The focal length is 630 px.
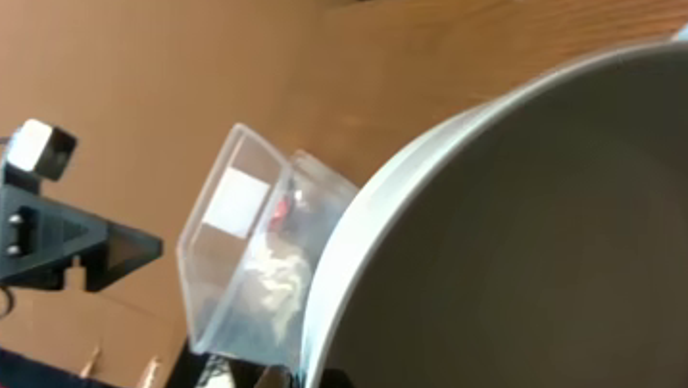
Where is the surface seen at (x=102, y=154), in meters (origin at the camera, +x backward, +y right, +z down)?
(-1.010, -0.401, -0.066)

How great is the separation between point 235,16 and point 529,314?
977mm

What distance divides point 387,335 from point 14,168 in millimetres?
428

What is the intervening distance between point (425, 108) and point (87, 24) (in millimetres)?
639

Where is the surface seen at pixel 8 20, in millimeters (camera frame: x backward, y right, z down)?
(-915, -516, -268)

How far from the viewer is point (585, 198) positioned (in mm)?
135

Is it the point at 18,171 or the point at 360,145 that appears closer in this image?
the point at 18,171

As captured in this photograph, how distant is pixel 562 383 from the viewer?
148 millimetres

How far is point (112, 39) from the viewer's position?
0.973 m

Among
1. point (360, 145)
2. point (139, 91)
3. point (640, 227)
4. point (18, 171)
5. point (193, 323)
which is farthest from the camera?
point (139, 91)

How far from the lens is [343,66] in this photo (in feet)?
2.816

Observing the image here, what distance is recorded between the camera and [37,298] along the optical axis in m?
1.030

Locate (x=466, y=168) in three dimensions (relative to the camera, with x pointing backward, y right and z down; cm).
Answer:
(-12.6, 2.4, -0.5)

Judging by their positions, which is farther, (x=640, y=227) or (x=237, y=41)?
(x=237, y=41)

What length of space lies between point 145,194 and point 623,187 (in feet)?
3.254

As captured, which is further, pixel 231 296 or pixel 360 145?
pixel 360 145

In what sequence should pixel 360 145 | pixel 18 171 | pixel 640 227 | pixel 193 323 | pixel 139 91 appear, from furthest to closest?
pixel 139 91, pixel 360 145, pixel 193 323, pixel 18 171, pixel 640 227

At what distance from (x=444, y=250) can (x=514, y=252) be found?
0.016 metres

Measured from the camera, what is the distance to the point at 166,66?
39.85 inches

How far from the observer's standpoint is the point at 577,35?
423mm

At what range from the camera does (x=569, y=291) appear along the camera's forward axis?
14.3 cm

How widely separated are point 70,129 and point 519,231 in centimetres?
98.3

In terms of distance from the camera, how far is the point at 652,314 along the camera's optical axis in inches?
5.68
